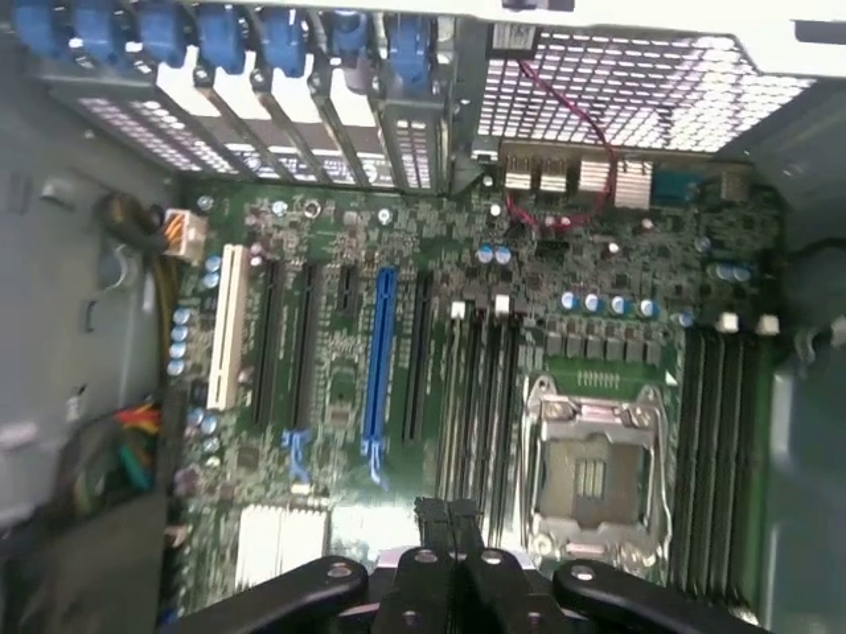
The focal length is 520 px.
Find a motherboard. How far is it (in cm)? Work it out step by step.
Location: (380, 350)
Opposite edges: (188, 397), (684, 387)
Apparent span = √((684 - 188)² + (397 - 387)²) = 496 px
True span ≈ 26.7 cm
Depth = focal length · true span / apparent span = 520 · 26.7 / 496 = 28.0 cm
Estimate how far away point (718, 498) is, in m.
0.270
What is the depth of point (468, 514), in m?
0.127
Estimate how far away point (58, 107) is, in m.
0.201
